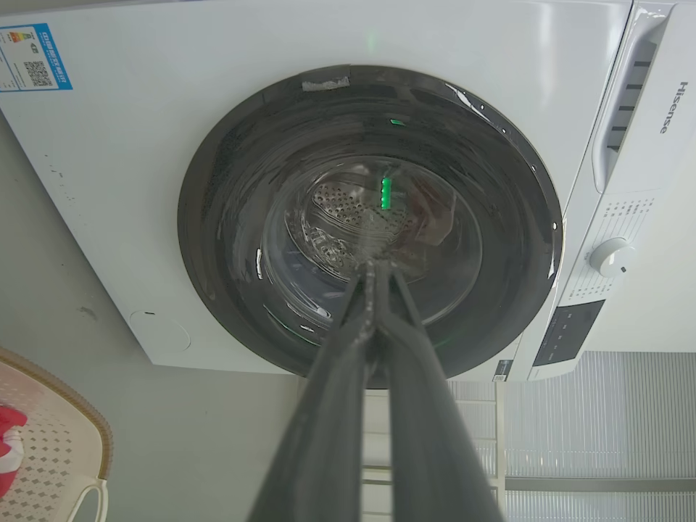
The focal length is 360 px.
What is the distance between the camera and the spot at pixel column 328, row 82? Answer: ~34.2 cm
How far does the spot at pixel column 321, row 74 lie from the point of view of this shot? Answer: ~34.1 cm
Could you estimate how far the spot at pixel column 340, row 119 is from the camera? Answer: ~37.5 cm
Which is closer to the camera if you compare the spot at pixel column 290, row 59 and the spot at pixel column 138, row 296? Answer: The spot at pixel column 290, row 59
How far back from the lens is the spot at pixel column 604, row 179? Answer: ~40.3 cm
